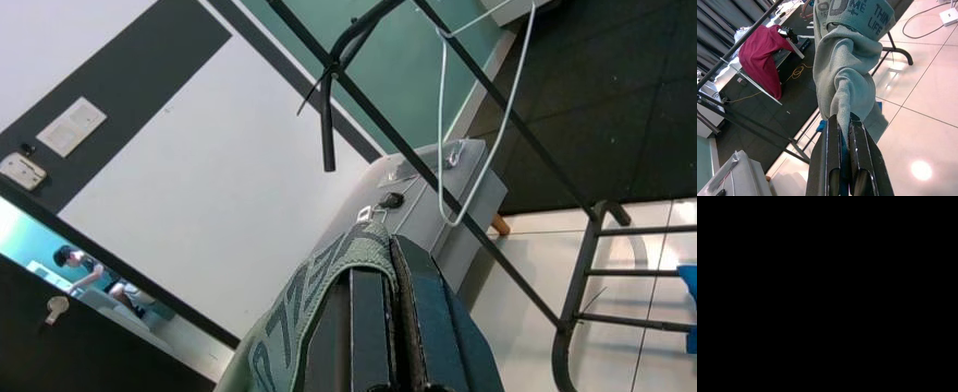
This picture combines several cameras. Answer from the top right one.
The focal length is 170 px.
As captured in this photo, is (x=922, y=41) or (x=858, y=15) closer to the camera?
(x=858, y=15)

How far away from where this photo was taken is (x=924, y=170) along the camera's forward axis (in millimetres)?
799

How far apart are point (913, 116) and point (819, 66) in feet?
3.199

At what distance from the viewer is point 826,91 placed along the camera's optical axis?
0.432 feet

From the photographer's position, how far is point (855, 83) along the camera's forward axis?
0.119 meters

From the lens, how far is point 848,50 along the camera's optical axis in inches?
5.33

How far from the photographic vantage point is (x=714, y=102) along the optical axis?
2.834 ft

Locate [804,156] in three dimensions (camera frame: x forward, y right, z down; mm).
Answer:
(1052, -159, 380)

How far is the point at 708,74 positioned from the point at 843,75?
743mm

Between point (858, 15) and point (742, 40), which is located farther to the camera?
point (742, 40)

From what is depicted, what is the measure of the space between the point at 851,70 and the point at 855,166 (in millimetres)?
69

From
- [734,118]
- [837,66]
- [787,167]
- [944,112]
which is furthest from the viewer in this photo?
[787,167]

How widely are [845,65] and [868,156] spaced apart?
0.073 metres

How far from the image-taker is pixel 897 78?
47.40 inches

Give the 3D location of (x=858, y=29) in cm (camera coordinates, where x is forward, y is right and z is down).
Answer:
(14.8, 2.6, -6.0)

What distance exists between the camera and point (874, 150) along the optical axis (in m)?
0.071

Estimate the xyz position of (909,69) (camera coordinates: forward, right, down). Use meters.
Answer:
(1.199, 0.581, -0.198)

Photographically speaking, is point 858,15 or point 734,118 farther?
point 734,118

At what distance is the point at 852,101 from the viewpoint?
11.5cm

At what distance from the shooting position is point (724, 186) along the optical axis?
94.5 centimetres

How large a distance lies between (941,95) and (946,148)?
32.0cm

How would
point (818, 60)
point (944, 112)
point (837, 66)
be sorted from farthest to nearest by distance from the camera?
1. point (944, 112)
2. point (818, 60)
3. point (837, 66)

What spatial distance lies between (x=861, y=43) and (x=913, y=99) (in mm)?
1030
